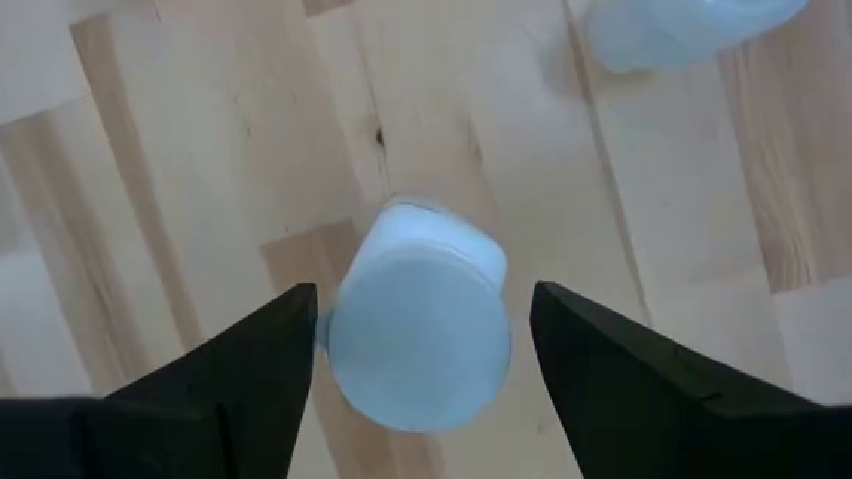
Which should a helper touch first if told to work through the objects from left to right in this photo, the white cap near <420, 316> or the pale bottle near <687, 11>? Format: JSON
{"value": "the white cap"}
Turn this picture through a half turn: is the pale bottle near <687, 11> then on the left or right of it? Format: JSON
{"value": "left"}
